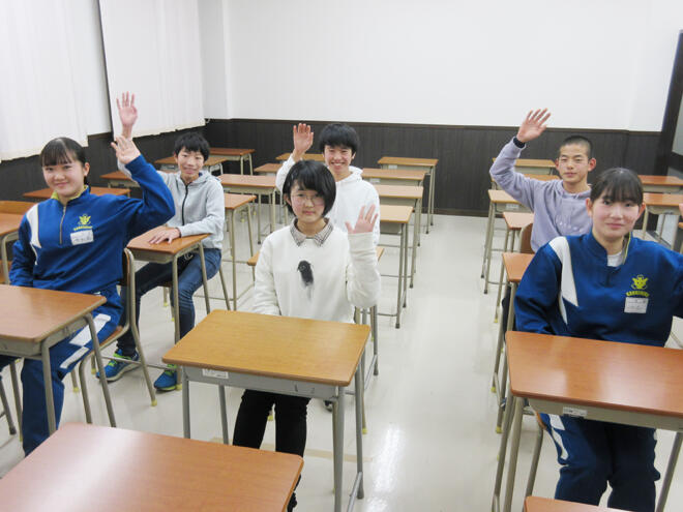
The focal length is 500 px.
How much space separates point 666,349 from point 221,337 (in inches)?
50.7

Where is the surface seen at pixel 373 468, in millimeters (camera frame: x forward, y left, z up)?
(1923, -122, -817)

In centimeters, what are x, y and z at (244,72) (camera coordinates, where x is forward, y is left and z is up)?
(630, 122, 231)

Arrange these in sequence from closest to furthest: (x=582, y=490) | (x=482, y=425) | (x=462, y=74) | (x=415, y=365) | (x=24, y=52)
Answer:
(x=582, y=490)
(x=482, y=425)
(x=415, y=365)
(x=24, y=52)
(x=462, y=74)

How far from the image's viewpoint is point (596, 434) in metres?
1.42

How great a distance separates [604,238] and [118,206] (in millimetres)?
1802

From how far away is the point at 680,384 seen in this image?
1.26 m

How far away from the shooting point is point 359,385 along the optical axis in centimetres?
161

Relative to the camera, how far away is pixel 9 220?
8.98ft

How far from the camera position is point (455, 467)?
1928 millimetres

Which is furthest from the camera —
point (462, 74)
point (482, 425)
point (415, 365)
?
point (462, 74)

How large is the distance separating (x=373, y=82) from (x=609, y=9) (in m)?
2.57

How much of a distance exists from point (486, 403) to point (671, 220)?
4059 mm

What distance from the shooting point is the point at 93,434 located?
3.45 feet

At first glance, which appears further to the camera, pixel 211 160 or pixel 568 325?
pixel 211 160

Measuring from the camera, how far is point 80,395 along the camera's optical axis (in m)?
2.40

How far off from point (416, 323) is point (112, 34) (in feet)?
12.2

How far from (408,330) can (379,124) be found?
363 cm

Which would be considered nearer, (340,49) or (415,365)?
(415,365)

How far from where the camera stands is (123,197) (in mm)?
2094

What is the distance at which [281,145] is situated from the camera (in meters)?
6.46

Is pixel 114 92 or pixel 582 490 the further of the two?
pixel 114 92

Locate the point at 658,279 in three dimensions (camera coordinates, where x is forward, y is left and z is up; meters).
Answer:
(1.50, -0.96, -0.07)
